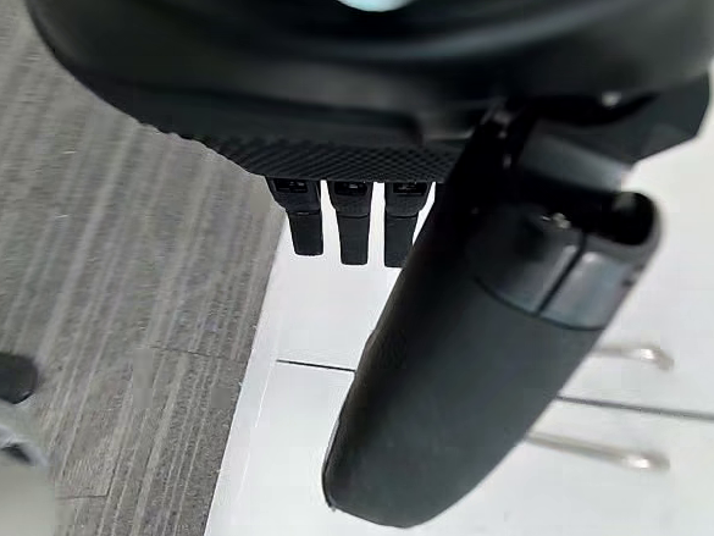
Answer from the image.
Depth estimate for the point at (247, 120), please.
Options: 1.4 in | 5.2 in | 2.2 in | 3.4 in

2.2 in

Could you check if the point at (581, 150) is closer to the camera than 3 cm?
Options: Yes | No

No

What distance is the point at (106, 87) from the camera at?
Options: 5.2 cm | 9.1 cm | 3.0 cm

5.2 cm

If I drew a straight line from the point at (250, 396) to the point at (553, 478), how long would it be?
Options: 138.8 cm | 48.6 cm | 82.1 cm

48.6 cm

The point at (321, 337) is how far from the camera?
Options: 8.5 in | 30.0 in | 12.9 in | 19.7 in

19.7 in

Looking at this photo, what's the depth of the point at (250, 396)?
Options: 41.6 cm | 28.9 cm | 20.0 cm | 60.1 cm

60.1 cm

